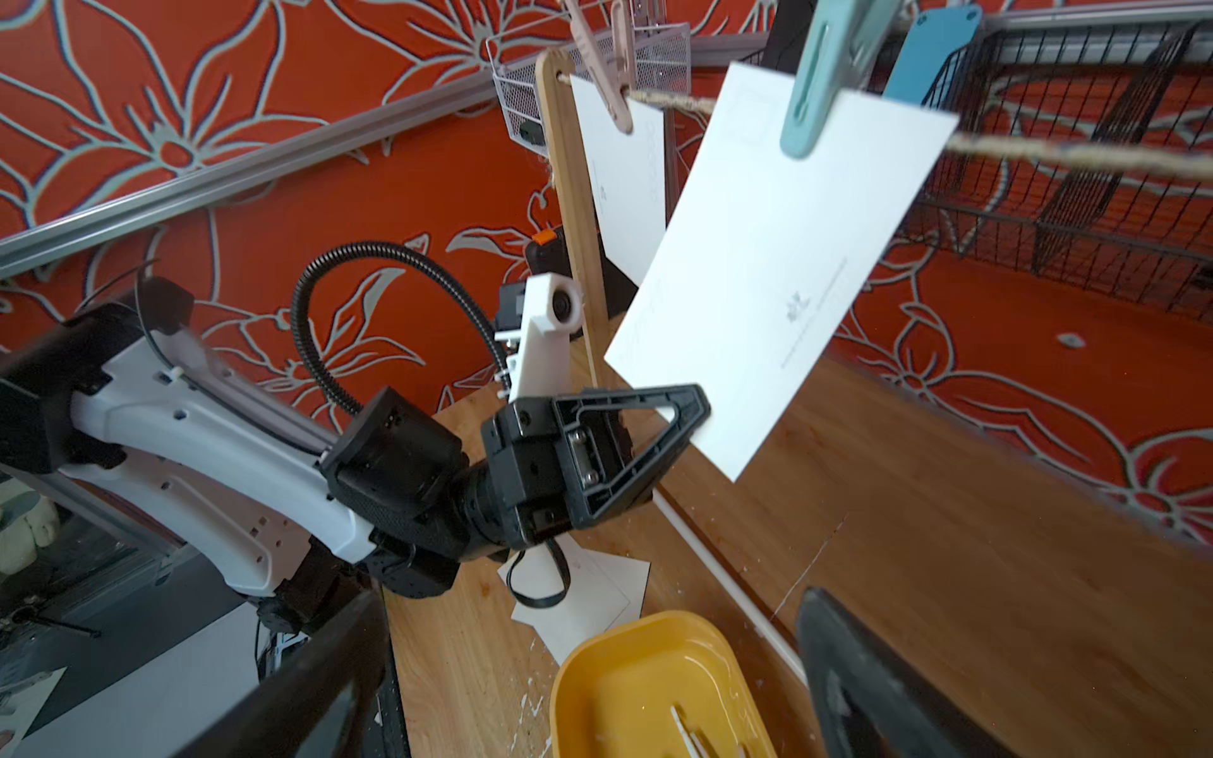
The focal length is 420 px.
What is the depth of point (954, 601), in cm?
41.1
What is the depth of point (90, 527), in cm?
64.3
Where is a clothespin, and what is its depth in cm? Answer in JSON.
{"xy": [848, 30], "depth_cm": 13.2}
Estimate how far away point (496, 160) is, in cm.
68.6
